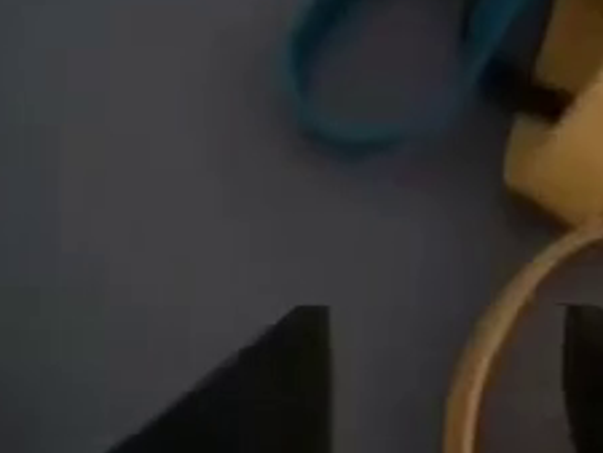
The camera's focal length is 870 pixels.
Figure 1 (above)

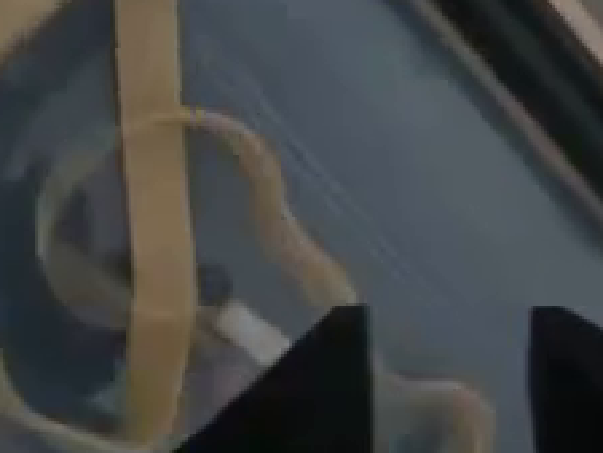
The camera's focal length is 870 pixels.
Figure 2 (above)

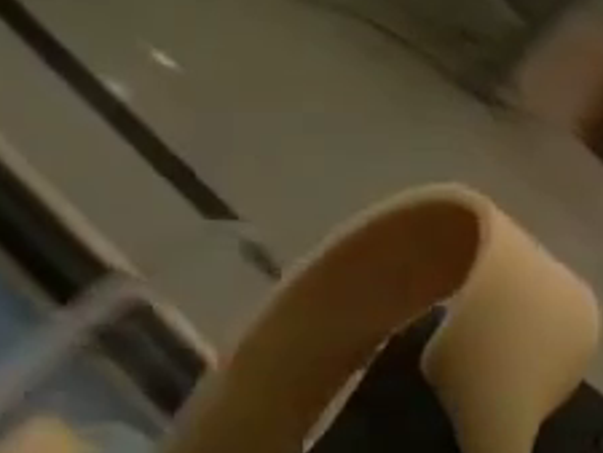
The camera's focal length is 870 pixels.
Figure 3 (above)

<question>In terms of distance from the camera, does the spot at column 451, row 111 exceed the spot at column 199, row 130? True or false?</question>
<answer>True.</answer>
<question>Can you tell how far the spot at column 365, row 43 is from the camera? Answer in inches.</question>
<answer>95.1 inches.</answer>
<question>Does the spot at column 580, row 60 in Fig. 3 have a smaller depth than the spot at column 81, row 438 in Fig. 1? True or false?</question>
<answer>False.</answer>
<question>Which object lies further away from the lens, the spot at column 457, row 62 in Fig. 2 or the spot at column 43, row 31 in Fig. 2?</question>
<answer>The spot at column 457, row 62 in Fig. 2.</answer>
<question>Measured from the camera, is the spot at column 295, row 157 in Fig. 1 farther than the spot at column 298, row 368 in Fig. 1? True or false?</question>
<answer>True.</answer>
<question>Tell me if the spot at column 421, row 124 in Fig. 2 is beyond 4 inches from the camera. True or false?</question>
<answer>True.</answer>
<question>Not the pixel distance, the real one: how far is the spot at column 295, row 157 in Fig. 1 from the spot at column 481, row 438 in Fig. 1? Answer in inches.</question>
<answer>2.4 inches.</answer>
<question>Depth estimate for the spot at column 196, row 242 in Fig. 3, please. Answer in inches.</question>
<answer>64.4 inches.</answer>
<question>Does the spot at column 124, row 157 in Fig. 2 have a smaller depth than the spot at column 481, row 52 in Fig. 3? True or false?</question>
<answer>True.</answer>
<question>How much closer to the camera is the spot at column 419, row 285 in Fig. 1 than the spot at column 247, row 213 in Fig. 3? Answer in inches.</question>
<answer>62.8 inches.</answer>
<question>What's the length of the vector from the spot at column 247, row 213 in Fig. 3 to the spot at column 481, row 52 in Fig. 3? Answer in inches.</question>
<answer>53.5 inches.</answer>
